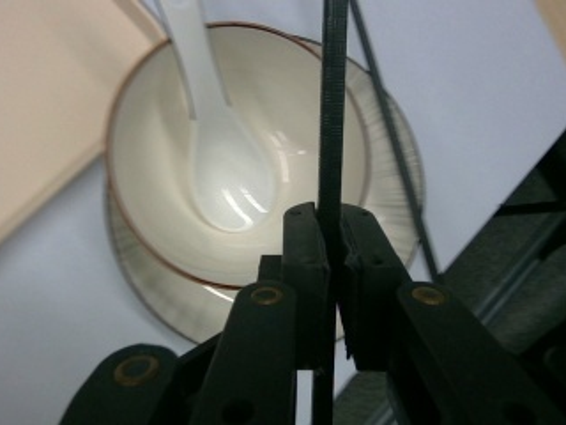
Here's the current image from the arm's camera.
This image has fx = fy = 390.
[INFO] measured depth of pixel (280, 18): 24.0 cm
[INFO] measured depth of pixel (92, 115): 21.4 cm
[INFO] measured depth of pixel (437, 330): 6.1 cm
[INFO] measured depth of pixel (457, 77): 27.2 cm
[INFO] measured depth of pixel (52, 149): 21.1 cm
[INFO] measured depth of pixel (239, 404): 5.0 cm
